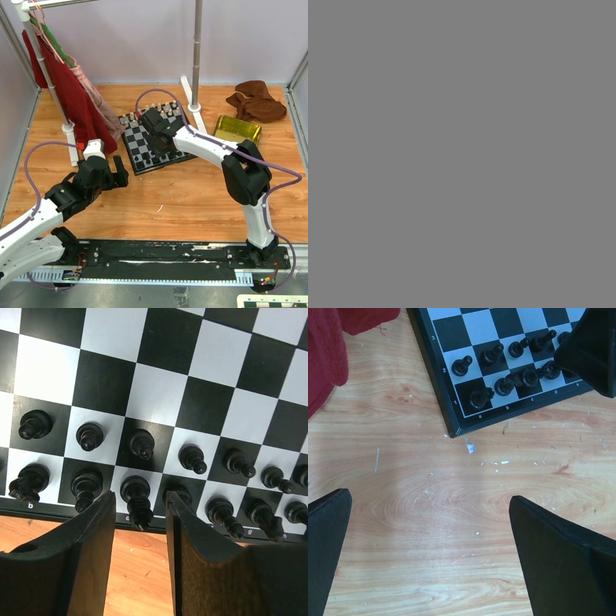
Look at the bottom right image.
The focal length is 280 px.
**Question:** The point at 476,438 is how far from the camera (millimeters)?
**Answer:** Roughly 287 mm from the viewpoint.

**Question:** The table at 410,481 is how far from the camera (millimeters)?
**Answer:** Roughly 257 mm from the viewpoint.

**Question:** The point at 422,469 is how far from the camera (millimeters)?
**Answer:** Roughly 262 mm from the viewpoint.

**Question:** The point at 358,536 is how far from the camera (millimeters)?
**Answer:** Roughly 236 mm from the viewpoint.

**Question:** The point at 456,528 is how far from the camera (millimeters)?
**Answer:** Roughly 273 mm from the viewpoint.

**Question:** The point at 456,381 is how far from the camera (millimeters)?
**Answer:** Roughly 263 mm from the viewpoint.

